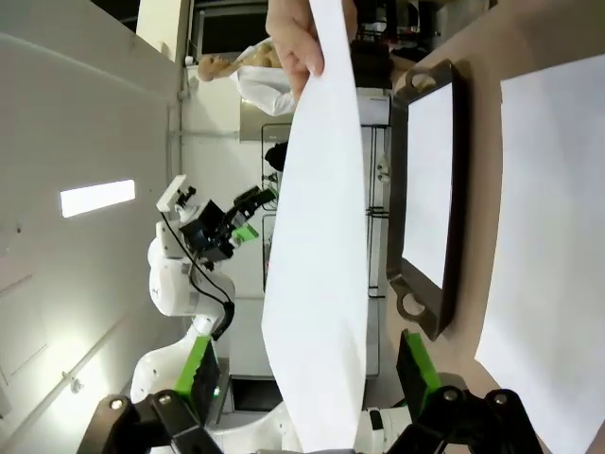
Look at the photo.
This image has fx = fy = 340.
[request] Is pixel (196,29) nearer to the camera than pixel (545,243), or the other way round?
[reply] pixel (545,243)
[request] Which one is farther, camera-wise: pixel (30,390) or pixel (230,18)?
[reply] pixel (230,18)
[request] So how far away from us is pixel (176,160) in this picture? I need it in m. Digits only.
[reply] 4.16
